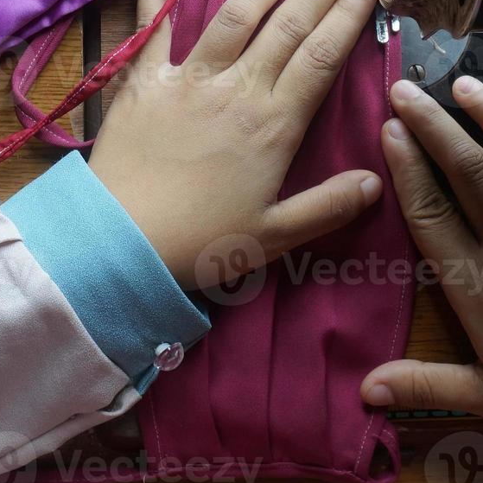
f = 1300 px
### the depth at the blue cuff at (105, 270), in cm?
57.1 centimeters

